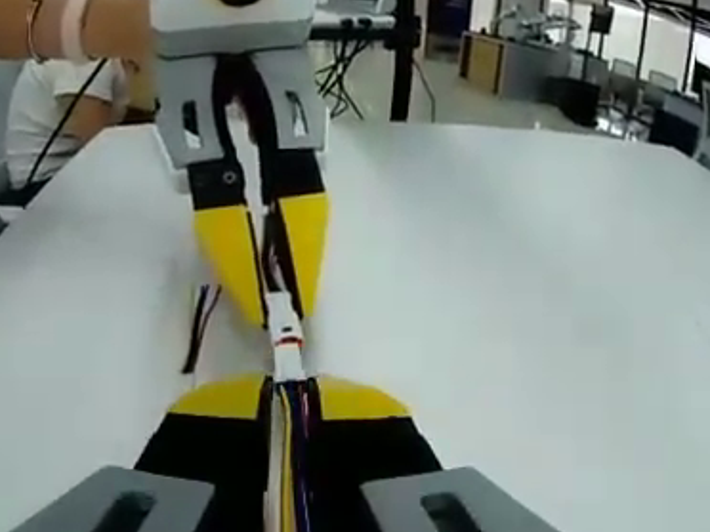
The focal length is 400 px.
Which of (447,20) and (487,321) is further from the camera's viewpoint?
(447,20)

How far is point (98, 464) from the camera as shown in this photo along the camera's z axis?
0.448ft

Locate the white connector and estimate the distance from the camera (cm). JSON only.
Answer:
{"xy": [287, 355], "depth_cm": 13.6}

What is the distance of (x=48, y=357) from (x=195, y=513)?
0.186 metres

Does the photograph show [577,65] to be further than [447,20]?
No

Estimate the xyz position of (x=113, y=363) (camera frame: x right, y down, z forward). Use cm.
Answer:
(-12.4, 5.7, 18.3)

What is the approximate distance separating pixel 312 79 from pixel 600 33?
15.002 feet

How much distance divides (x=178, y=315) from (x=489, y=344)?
0.603 feet

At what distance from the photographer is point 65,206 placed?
0.297 meters

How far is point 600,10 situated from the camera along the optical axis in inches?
118.83

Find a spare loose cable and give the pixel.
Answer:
(201, 321)

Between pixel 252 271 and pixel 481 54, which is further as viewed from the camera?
pixel 481 54

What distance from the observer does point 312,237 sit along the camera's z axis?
0.163 meters

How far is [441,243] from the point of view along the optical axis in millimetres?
314

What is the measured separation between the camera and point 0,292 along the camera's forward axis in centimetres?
19.9

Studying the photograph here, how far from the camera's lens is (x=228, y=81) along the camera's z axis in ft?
0.589

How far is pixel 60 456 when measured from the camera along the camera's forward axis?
132mm

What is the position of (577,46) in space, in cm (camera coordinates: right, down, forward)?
(303.7, -259.9, 407.4)

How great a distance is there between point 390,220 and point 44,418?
0.286m
